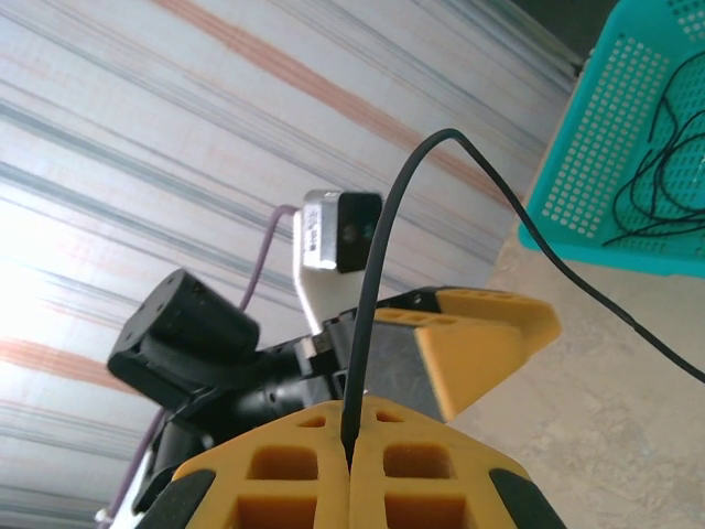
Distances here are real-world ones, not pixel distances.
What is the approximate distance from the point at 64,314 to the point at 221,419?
1.558 ft

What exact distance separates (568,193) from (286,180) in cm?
39.7

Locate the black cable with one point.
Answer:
(355, 375)

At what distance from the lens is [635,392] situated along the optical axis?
45.1cm

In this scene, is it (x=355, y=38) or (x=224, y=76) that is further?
(x=355, y=38)

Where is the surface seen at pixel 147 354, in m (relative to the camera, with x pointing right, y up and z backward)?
(-0.105, -0.048, -0.223)

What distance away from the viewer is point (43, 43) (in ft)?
1.80

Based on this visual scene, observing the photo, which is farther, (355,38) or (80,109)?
(355,38)

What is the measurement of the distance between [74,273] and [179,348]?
47.9 cm

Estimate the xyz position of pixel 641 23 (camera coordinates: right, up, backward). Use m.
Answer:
(0.363, 0.297, -0.536)

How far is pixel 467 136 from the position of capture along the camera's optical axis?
753 millimetres

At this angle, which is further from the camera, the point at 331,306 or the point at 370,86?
the point at 370,86

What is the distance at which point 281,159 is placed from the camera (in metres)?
0.66

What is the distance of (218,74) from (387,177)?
29.9 cm

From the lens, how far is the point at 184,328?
227 mm

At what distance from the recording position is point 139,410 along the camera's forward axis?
66.3 centimetres

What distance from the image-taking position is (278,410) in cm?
24.9

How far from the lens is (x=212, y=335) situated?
23.4 centimetres
